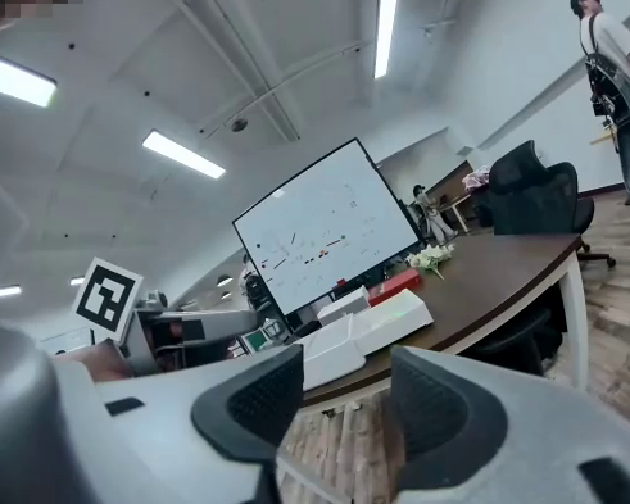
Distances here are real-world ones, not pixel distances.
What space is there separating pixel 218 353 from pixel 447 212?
469.7 cm

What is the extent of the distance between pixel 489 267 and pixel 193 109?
349.7 cm

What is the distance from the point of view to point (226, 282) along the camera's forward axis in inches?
181.81

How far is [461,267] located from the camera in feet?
1.926

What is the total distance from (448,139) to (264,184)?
3712 millimetres

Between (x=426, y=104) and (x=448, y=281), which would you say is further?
(x=426, y=104)

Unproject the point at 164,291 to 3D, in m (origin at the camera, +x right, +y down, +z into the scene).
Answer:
(-3.720, 0.955, 4.239)

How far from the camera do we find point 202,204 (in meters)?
3.866

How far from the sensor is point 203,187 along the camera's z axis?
377.2 centimetres

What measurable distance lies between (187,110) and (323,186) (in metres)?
2.504

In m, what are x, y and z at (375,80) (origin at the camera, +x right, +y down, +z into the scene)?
(0.905, -2.893, 2.505)

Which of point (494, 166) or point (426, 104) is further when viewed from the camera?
point (426, 104)

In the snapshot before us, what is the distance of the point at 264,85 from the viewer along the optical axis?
215.0cm

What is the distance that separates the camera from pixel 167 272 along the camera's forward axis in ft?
13.682

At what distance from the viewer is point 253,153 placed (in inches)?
142.07

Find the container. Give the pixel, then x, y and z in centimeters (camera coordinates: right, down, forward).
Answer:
(385, 316), at (22.6, 21.1, 58.4)

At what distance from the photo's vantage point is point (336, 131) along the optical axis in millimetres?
3303

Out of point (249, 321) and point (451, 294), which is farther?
point (451, 294)
